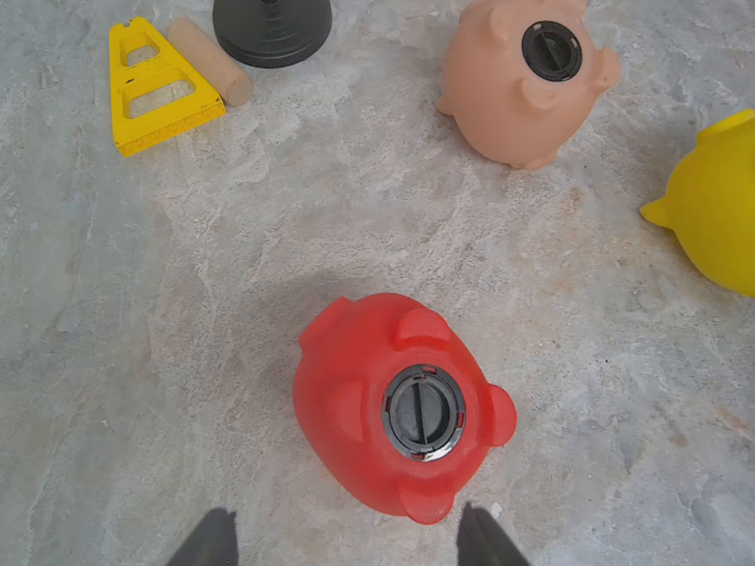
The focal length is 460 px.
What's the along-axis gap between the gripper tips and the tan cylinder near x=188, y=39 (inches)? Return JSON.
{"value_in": 15.0}

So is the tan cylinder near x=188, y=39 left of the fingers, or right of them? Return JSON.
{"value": "left"}

